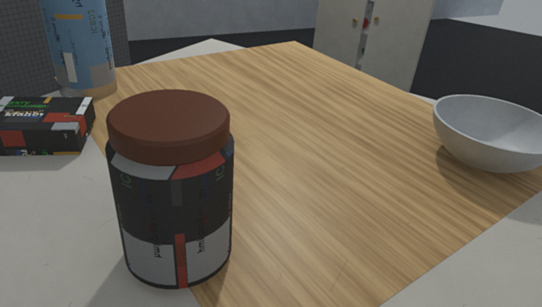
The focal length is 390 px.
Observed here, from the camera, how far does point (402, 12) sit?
80.76 inches

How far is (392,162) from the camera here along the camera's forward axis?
0.41 metres

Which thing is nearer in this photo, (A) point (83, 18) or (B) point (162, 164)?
(B) point (162, 164)

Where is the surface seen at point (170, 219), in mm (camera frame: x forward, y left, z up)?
(217, 56, -36)

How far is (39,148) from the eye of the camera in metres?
0.36

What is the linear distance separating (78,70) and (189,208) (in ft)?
1.04

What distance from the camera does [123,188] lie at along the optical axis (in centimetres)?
21.3

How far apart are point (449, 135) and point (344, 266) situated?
188 millimetres

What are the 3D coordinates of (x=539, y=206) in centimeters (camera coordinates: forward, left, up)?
(36.1, -24.7, -4.9)

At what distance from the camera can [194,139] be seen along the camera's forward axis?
201 millimetres

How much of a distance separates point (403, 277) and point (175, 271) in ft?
0.52

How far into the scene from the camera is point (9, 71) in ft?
2.17

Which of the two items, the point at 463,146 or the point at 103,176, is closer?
the point at 103,176

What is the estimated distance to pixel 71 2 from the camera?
1.348 ft

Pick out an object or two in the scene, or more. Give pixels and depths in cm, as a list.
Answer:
- box (45,125): 36.1 cm
- jar (172,185): 20.5 cm
- bowl (489,129): 45.4 cm

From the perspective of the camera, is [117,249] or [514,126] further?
[514,126]

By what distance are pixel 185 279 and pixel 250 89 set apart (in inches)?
13.16

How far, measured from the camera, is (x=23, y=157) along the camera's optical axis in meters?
0.37
